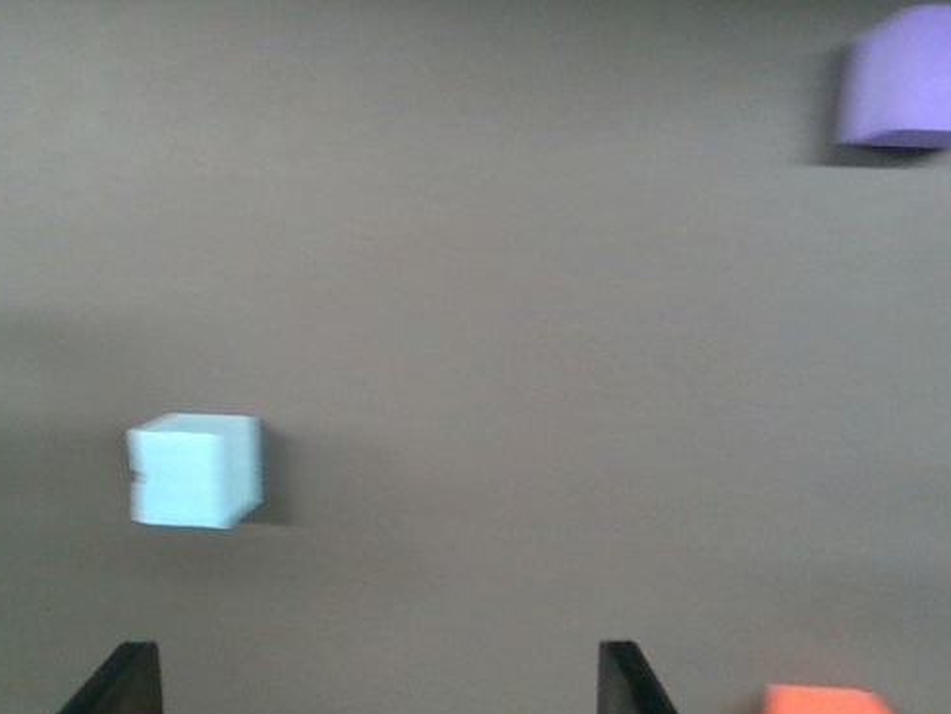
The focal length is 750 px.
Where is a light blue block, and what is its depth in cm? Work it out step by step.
Position in the image: (197, 464)
Opposite edges: (134, 470), (261, 470)
Apparent span = 261 - 134 = 127 px
True span: about 8.6 cm
Depth = focal length * true span / apparent span = 750 * 8.6 / 127 = 50.8 cm
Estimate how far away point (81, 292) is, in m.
0.518
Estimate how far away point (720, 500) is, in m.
0.491
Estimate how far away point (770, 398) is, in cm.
47.4
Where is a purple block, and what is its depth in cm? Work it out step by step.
Position in the image: (938, 72)
Opposite edges: (931, 6), (931, 147)
Apparent span = 147 - 6 = 141 px
True span: about 7.3 cm
Depth = focal length * true span / apparent span = 750 * 7.3 / 141 = 38.8 cm
